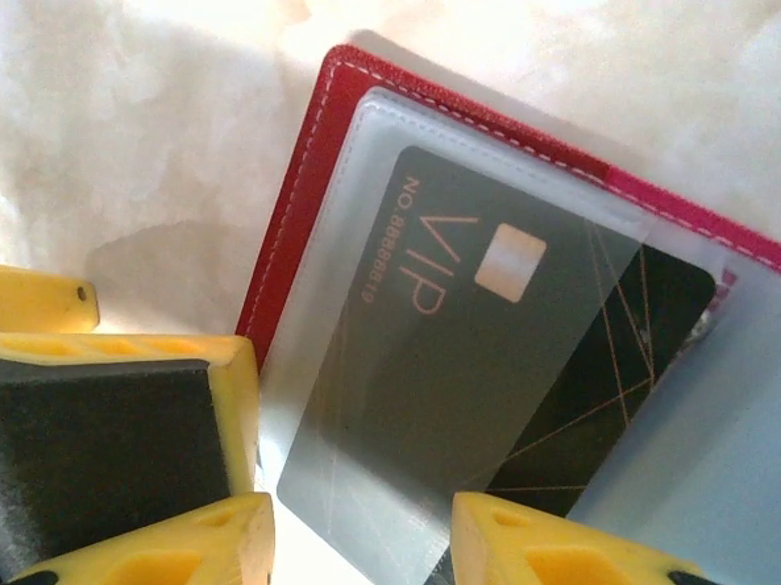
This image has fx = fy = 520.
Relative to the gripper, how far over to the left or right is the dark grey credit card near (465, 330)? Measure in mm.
Around 19mm to the right.
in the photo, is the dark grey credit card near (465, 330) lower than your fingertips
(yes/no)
No.
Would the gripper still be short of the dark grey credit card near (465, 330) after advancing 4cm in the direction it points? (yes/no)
No
